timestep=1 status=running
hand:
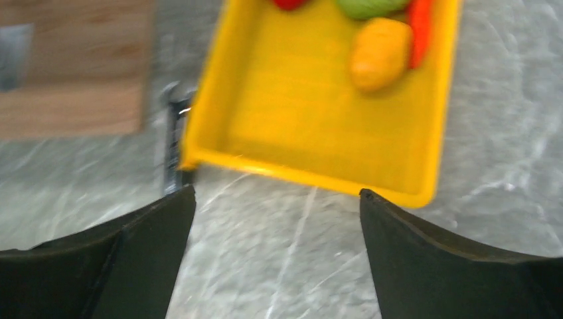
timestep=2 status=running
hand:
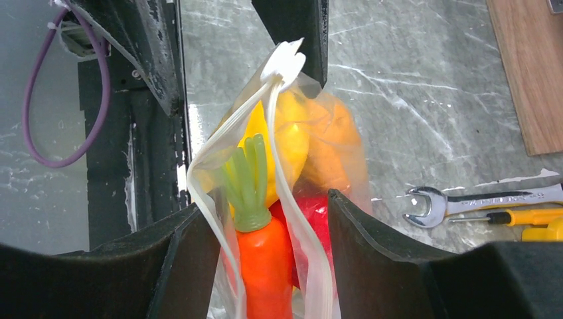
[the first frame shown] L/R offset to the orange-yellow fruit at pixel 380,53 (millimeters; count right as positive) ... 103
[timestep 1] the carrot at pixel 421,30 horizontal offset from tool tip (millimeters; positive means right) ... 159
